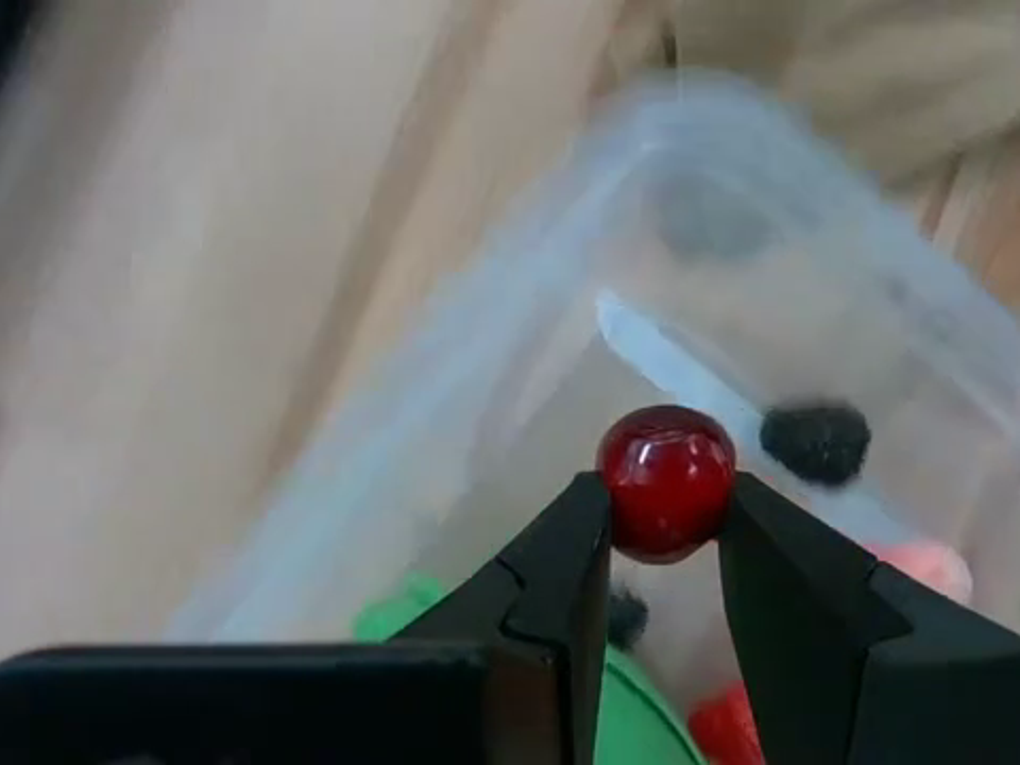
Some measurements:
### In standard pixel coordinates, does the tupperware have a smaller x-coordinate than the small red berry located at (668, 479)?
no

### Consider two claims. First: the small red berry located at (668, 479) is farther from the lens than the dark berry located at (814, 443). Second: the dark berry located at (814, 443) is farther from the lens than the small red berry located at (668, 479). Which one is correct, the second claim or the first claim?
the second claim

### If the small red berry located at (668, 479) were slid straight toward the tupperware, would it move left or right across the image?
right

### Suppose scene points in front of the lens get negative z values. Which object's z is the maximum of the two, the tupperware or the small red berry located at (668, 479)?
the small red berry

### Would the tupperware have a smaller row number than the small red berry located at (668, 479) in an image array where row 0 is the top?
yes

